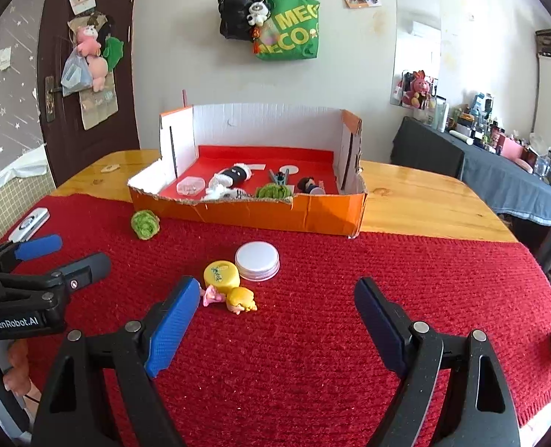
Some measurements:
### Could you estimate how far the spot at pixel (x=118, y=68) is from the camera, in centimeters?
101.7cm.

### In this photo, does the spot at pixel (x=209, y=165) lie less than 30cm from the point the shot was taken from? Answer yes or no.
No.

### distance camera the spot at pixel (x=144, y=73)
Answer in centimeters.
116.4cm.

